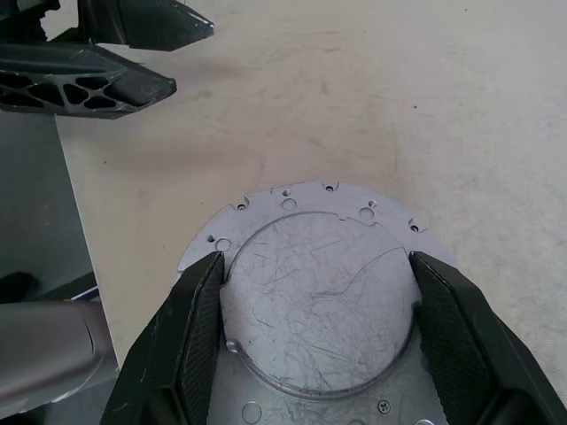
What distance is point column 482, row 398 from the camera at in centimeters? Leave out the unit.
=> 6.4
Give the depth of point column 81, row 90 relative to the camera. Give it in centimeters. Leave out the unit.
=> 11.6
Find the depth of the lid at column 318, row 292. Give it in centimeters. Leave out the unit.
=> 9.3
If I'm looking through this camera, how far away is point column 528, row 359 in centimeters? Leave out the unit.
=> 6.5
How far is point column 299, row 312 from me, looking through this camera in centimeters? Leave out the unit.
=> 9.0
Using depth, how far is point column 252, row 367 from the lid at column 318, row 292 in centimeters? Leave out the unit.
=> 2.5
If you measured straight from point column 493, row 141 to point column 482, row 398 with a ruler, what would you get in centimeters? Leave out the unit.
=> 15.9
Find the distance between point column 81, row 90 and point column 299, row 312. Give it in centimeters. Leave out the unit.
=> 10.2
